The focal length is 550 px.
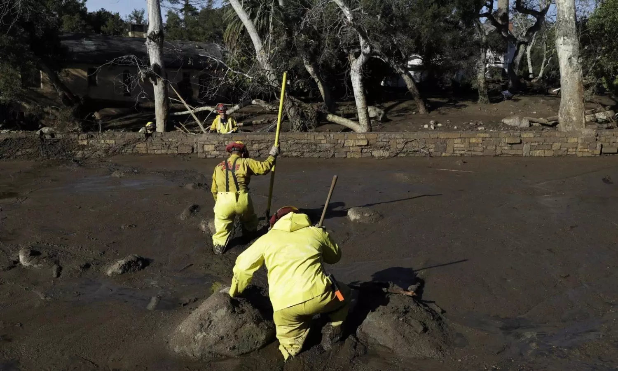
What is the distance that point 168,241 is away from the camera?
25.9ft

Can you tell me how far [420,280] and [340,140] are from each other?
7326mm

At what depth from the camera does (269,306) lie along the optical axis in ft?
18.4

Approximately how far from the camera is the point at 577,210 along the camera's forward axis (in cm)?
886

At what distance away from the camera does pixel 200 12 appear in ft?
140

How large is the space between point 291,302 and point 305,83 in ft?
57.8

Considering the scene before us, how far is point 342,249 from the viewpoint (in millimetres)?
7488

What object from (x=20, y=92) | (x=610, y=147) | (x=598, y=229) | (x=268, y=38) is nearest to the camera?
(x=598, y=229)

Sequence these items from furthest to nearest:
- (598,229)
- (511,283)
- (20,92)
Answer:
(20,92), (598,229), (511,283)

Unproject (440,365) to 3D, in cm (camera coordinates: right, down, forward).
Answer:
(112, 154, 475)

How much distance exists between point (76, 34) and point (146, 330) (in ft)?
94.9

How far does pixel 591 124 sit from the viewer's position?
1761 cm

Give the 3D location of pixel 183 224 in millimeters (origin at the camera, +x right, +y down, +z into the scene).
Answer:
(-1923, 603, 8500)

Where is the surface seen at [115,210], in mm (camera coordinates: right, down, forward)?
(-3180, 417, 9117)

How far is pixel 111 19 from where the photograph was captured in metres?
45.0

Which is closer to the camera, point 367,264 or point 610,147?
point 367,264

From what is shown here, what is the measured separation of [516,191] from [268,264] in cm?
684

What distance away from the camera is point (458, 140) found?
13.3 metres

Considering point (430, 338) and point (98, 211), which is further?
point (98, 211)

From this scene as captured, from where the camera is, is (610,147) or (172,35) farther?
(172,35)

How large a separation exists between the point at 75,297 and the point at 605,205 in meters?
8.05

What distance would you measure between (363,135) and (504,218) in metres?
5.40

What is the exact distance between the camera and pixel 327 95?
19.9 meters
